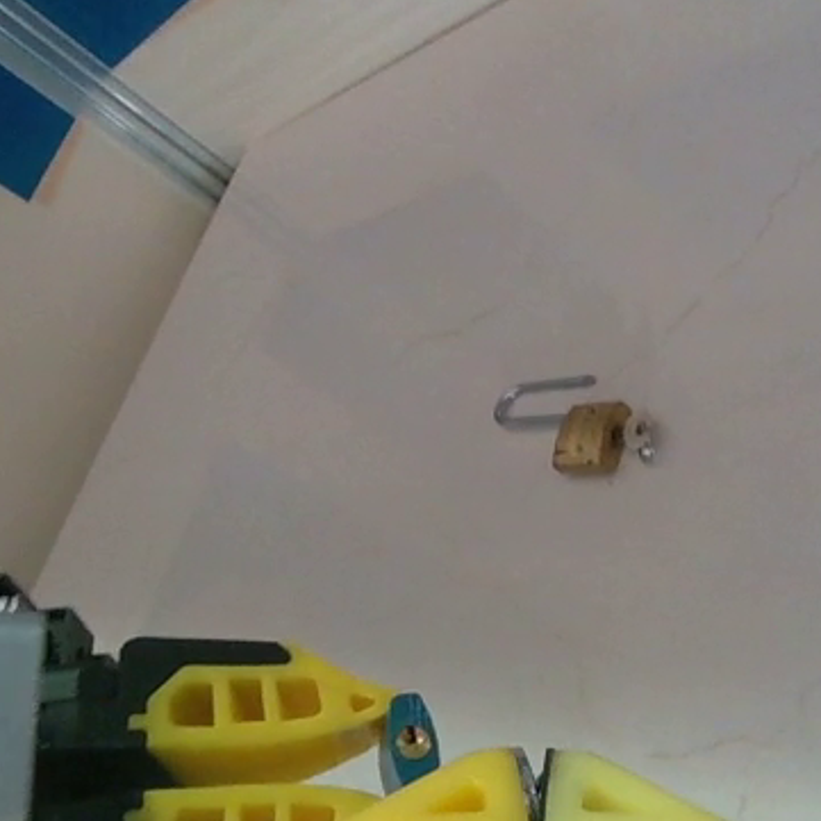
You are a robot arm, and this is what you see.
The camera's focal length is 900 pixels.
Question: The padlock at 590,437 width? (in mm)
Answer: 28 mm

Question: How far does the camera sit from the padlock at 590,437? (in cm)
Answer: 36 cm

